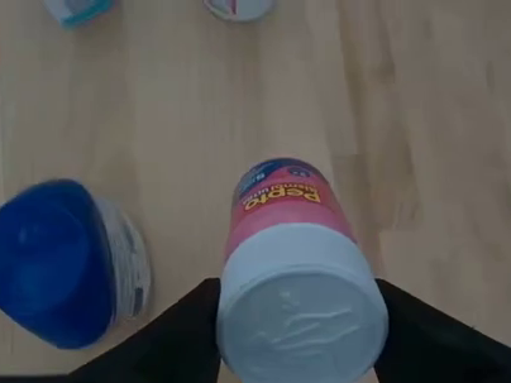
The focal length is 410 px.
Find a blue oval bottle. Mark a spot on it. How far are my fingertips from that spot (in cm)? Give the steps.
Where the fingertips would meet: at (299, 302), depth ≈ 11.0 cm
Blue oval bottle: at (63, 263), depth ≈ 14.5 cm
Forward = object depth − fingertip depth = 14.5 − 11.0 = 3.5 cm
Right of the fingertips ≈ -8.1 cm
Down from the fingertips ≈ -0.8 cm
Distance = √(forward² + right² + down²) = √(3.5² + (-8.1)² + (-0.8)²) = 8.9 cm
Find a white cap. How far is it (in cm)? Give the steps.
Pixel: (295, 297)
Opposite edges: (219, 310), (386, 310)
Apparent size = 386 − 219 = 167 px
Real size ≈ 3.5 cm
Distance from the camera = focal length × real size / apparent size = 410 × 3.5 / 167 = 8.6 cm
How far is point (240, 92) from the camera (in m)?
0.250
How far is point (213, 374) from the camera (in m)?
0.091
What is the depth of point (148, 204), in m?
0.238
